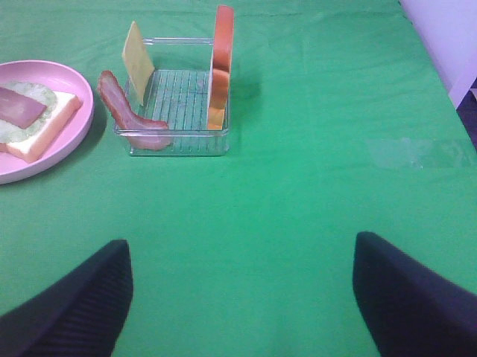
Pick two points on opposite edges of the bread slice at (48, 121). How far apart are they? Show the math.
Real size ≈ 10.7 cm
Edge pixels: (15, 155), (75, 95)
Size in the image = √((75 − 15)² + (155 − 95)²) = 85 px
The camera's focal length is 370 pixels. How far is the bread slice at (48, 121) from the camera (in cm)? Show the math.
Depth = focal length × real size / size in the image = 370 × 10.7 / 85 = 46.6 cm
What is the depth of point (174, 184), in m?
0.43
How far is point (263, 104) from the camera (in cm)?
52.1
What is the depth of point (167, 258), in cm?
37.4
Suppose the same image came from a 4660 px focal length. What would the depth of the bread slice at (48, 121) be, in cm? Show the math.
Depth = focal length × real size / size in the image = 4660 × 10.7 / 85 = 586.6 cm
